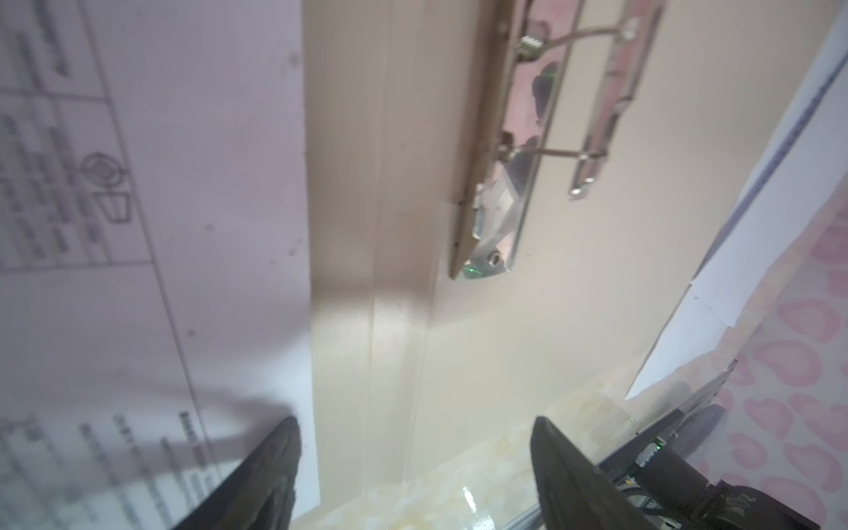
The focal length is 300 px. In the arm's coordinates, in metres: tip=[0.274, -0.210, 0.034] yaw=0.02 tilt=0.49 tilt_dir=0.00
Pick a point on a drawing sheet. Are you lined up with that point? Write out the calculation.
Drawing sheet: at (157, 363)
Where the gripper would land: (383, 381)
Gap right in the image ≈ -0.057 m
Gap up in the image ≈ 0.035 m
Image right, in the arm's axes = (cos(yaw), sin(yaw)) = (cos(0.02), sin(0.02)) = (1.000, 0.020)
Image up, in the arm's axes = (-sin(yaw), cos(yaw)) = (-0.020, 1.000)
Move = gap right × image right + gap up × image up = -0.057 × (1.000, 0.020) + 0.035 × (-0.020, 1.000) = (-0.058, 0.034) m
Target = tip + move = (0.274, -0.210) + (-0.058, 0.034) = (0.216, -0.176) m
Distance to move = √((-0.058)² + 0.034²) = 0.067 m
Lined up (within 0.02 m)? 0.067 ≥ 0.02, so no
